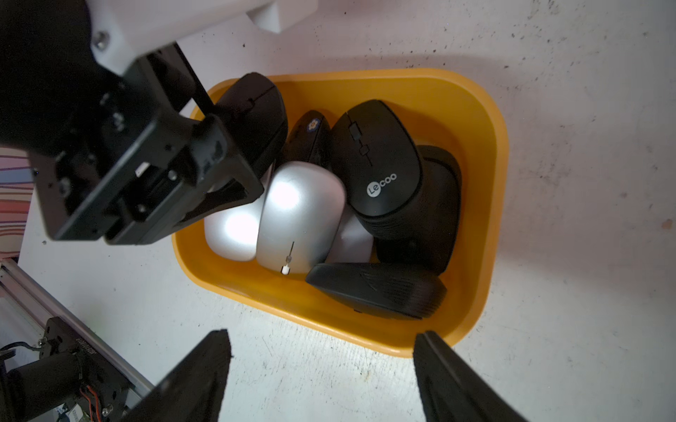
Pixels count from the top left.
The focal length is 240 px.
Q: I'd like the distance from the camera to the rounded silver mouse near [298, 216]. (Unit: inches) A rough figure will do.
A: 7
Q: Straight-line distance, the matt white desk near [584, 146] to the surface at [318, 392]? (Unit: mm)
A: 289
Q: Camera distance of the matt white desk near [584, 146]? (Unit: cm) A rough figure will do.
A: 17
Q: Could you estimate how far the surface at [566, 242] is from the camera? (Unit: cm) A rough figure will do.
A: 17
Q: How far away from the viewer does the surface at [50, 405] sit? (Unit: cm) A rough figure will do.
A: 31
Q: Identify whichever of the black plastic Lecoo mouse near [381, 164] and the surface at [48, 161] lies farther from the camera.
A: black plastic Lecoo mouse near [381, 164]
